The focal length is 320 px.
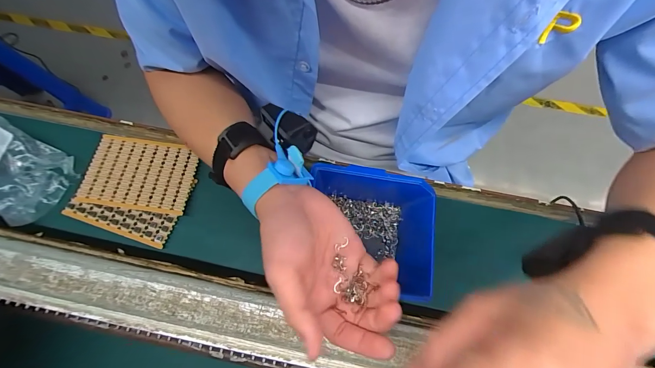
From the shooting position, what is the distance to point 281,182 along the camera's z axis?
0.263 meters

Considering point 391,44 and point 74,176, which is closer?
point 391,44

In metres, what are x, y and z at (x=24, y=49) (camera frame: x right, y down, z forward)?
(-1.043, -0.463, 1.098)

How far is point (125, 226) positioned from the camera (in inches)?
14.21

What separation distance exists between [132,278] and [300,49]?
25.5 cm

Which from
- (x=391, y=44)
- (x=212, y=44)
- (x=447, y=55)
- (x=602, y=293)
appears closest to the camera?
(x=602, y=293)

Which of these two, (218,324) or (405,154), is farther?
(405,154)

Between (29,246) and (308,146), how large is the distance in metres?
0.276

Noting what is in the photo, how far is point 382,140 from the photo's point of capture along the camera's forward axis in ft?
1.347

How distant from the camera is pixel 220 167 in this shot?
0.302 meters

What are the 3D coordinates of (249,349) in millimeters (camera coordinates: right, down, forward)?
(-67, 142, 273)

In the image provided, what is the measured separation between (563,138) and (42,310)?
151.0cm

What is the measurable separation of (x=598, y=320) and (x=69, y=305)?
389 mm

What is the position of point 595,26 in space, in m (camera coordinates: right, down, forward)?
(0.163, -0.096, 0.194)

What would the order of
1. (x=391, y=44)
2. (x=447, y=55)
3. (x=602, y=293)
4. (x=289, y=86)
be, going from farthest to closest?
(x=289, y=86) > (x=391, y=44) > (x=447, y=55) > (x=602, y=293)

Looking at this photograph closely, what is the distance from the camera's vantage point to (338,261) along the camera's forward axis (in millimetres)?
262

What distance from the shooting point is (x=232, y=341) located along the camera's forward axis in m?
0.274

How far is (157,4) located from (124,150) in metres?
0.193

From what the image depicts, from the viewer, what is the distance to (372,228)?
1.198 ft

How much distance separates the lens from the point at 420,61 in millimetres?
245

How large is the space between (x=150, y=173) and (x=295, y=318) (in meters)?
0.274

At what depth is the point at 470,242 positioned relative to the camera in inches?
15.16

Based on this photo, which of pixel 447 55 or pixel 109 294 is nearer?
pixel 447 55
